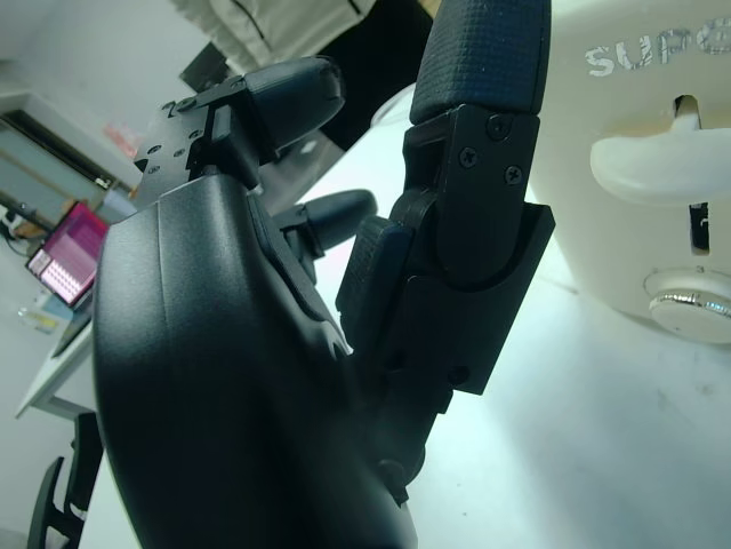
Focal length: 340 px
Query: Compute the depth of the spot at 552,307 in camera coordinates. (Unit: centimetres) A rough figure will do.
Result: 17 centimetres
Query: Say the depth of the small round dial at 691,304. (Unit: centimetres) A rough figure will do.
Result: 10 centimetres
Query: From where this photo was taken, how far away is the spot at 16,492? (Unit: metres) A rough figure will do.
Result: 1.29 metres
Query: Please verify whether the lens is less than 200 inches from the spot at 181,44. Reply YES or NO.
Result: YES
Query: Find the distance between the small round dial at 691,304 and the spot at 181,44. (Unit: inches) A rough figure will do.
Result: 112 inches
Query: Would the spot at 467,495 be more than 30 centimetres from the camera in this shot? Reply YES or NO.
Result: NO
